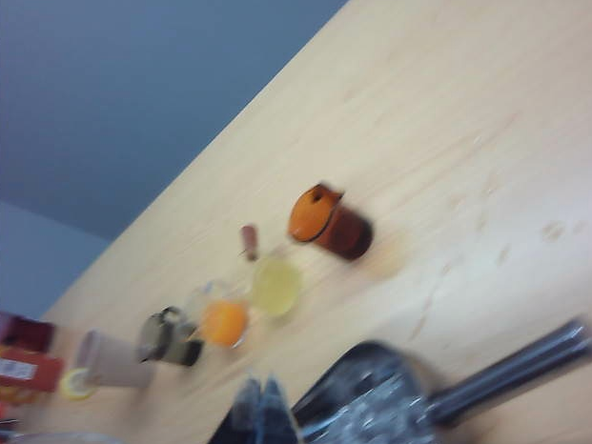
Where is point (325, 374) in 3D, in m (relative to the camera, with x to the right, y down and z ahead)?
(0.023, 0.119, 0.340)

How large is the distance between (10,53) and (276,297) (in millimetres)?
1864

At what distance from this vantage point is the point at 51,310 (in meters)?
1.204

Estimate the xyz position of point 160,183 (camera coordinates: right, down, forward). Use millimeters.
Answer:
(-745, -213, 2404)

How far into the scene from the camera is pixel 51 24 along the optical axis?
1.646 meters

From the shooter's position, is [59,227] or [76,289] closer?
[76,289]

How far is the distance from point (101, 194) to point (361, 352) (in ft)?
7.946

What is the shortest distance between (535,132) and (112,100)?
195.8 centimetres

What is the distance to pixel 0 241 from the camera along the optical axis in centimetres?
230.6

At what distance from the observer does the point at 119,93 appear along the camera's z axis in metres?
1.917

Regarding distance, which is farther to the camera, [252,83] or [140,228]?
[252,83]

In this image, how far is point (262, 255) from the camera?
535mm

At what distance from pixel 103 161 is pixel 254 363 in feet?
6.747

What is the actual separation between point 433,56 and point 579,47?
14.7 centimetres

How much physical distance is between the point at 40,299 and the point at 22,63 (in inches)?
47.05

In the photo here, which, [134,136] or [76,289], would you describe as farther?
[134,136]

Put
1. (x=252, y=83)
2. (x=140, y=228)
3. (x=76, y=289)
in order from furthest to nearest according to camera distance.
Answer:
(x=252, y=83) > (x=76, y=289) > (x=140, y=228)

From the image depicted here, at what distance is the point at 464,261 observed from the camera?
1.070ft

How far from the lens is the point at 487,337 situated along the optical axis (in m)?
0.291

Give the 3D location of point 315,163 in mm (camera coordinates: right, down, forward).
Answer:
(23, -72, 529)

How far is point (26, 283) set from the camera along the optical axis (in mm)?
2290

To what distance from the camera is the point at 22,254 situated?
2.353 meters

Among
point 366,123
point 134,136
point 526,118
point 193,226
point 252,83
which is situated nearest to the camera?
point 526,118
